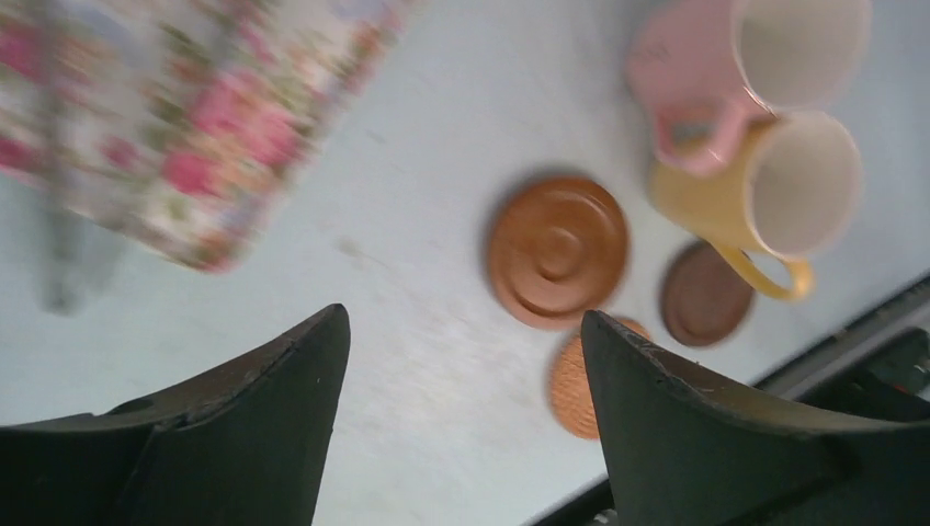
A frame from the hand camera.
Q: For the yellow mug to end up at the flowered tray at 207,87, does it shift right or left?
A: left
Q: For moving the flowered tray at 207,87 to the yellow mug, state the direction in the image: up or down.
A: down
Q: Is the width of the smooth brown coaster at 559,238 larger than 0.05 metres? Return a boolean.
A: true
